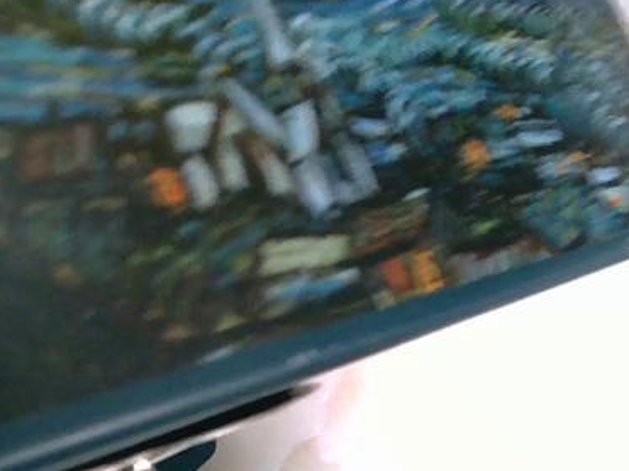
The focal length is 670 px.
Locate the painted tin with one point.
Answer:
(222, 160)

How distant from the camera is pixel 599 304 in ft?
0.73

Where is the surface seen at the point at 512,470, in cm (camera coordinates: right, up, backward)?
(4.9, -5.8, -16.7)

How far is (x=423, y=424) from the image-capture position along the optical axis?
6.09 inches

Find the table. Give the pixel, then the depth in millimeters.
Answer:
(528, 363), 187 millimeters

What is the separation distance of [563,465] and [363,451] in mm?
68

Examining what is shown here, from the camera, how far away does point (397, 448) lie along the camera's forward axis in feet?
0.48

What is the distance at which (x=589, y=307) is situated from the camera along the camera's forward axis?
217 mm

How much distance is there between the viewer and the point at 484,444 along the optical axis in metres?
0.16

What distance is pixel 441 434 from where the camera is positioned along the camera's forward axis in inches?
6.18

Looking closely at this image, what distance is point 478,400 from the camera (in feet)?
0.56

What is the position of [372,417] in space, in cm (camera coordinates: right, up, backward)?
(1.2, -4.0, -14.6)

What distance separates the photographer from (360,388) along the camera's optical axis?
147 mm

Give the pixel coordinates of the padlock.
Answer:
(138,468)
